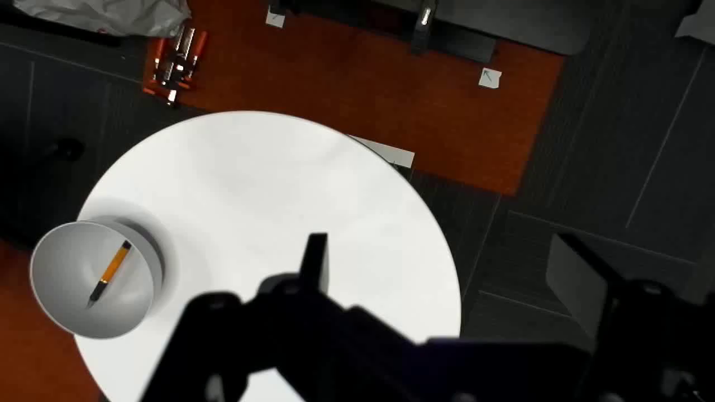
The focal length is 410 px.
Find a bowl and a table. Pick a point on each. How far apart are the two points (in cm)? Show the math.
Bowl: pixel (61, 273), depth ≈ 59.8 cm
Table: pixel (245, 178), depth ≈ 58.1 cm
Offset across the image ≈ 30.5 cm
Depth offset = 59.8 - 58.1 = 1.7 cm
Total distance = sqrt(offset across the image^2 + depth offset^2) = sqrt(30.5^2 + 1.7^2) = 30.5 cm
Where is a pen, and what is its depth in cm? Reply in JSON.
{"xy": [115, 264], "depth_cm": 59.8}
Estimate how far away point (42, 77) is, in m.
1.308
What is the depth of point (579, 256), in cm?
13.8
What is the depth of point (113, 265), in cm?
59.7
